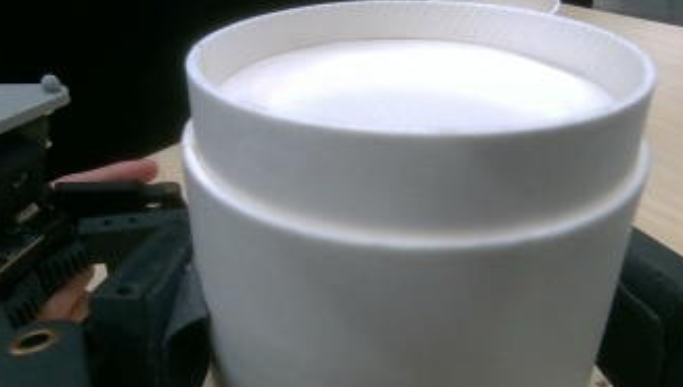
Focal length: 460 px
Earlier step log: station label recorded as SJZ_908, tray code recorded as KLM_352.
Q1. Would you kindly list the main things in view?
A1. White cylindrical container, dark gripper parts, part of a hand, wooden surface

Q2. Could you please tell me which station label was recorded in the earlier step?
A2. The station label recorded was SJZ_908.

Q3. So how far away from us is the point @ (417, 243) in this picture? (Unit: inches) Answer in a sentence.
A3. Measured from the camera, the point @ (417, 243) is 2 inches away.

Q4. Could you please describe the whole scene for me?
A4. A large white cylindrical container with a raised rim stands close to the camera on a light wooden surface. Dark gripper parts reach in on both sides of it, and part of a person's hand shows behind the mechanism on the left. The background at the upper left is very dark.

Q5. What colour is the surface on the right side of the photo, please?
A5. Light wood brown

Q6. distance the spot at (493, 59) and the point @ (417, 243)
(Unit: inches) Answer in a sentence.
A6. A straight line from the spot at (493, 59) to the point @ (417, 243) would be 2 inches long.

